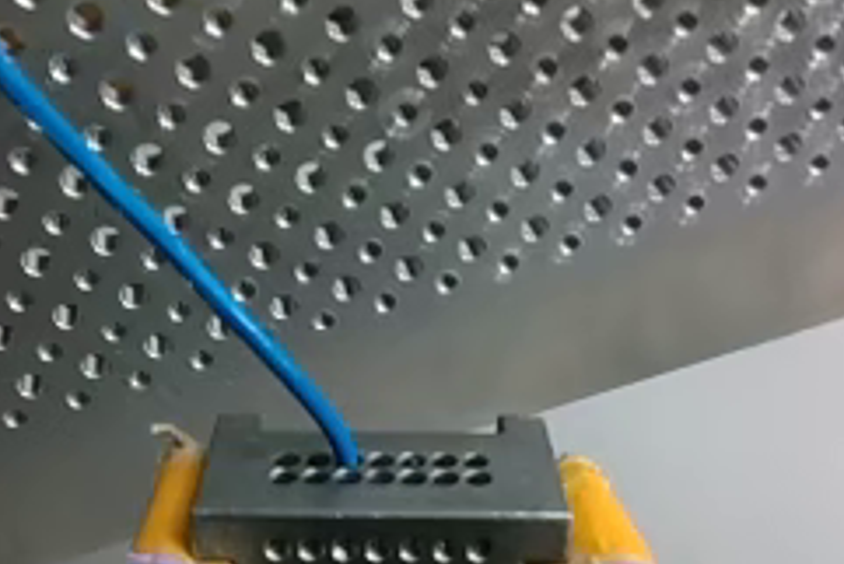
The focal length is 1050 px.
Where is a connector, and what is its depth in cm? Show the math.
Pixel: (383, 502)
Opposite edges: (194, 506), (565, 506)
Size in pixels = 565 - 194 = 371 px
True size ≈ 4.0 cm
Distance = focal length · true size / size in pixels = 1050 · 4.0 / 371 = 11.3 cm
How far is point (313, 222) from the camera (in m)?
0.305
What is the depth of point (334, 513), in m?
0.113
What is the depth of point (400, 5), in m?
0.271
